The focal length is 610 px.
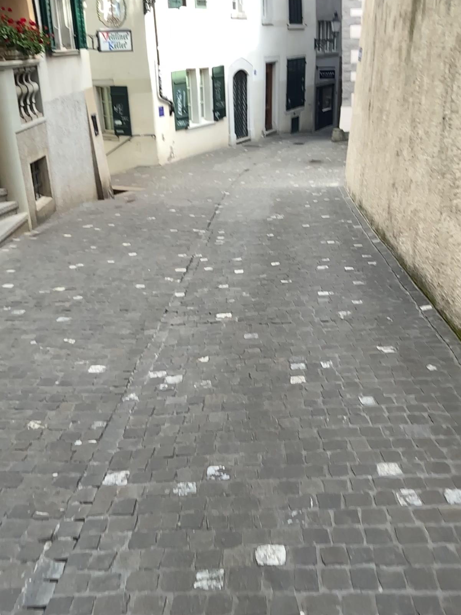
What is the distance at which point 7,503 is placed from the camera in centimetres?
249

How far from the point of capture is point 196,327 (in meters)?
4.53

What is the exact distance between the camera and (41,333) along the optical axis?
4.50 meters

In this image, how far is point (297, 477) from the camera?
101 inches

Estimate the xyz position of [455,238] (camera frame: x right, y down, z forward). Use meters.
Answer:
(1.51, -0.46, 4.07)

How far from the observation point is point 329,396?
3.33m

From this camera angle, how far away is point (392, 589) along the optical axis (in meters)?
1.93

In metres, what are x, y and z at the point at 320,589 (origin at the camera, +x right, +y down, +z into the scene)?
(0.28, 0.89, 1.94)

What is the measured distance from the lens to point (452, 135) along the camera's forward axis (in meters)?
4.16

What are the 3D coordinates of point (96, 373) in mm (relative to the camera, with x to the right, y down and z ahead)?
(-825, 409, 3783)

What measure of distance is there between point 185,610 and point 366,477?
977mm

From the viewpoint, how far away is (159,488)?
8.39 feet

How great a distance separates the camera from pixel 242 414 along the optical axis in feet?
10.4

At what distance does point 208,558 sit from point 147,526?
31 centimetres

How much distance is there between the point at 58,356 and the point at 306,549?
2.45 m

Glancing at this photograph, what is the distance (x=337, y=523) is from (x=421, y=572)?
35cm

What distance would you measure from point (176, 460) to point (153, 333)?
1782 mm
